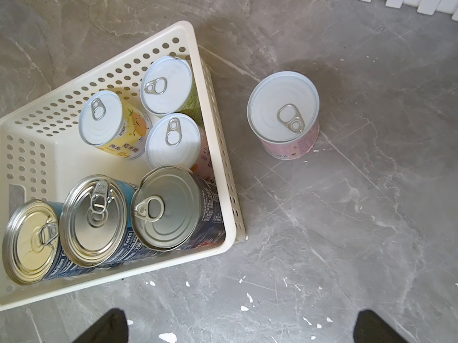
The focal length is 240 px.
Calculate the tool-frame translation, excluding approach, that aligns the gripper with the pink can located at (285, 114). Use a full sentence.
In the gripper's frame, pointing the fingers straight at the pink can located at (285, 114) calls for a shift of 5.2 cm to the right and 3.3 cm up.

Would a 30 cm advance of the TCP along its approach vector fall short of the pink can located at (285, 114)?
no

